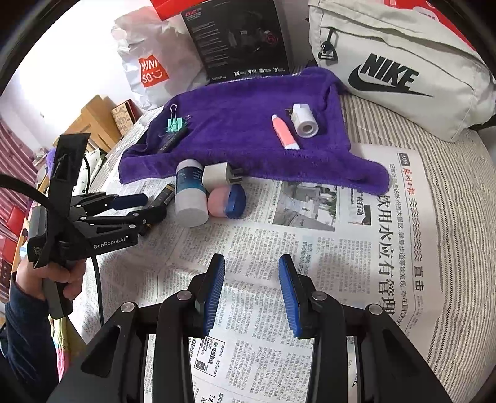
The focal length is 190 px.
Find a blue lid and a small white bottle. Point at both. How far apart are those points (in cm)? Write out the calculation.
Blue lid: at (236, 202), depth ≈ 18.8 cm
Small white bottle: at (192, 210), depth ≈ 18.4 cm
Offset in the image plane ≈ 4.6 cm
Depth offset = 18.8 - 18.4 = 0.4 cm
Straight-line distance = sqrt(offset in the image plane^2 + depth offset^2) = sqrt(4.6^2 + 0.4^2) = 4.6 cm
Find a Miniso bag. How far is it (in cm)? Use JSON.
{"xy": [161, 59], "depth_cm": 28.8}
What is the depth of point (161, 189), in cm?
25.6
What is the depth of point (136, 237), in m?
0.158
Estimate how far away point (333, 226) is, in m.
0.165
